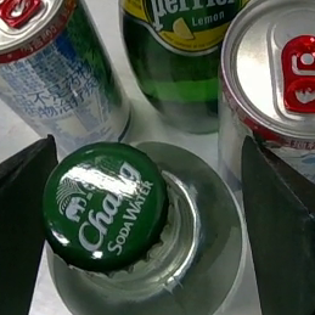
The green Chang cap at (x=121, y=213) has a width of 26 mm.
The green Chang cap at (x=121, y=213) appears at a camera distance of 95 mm.
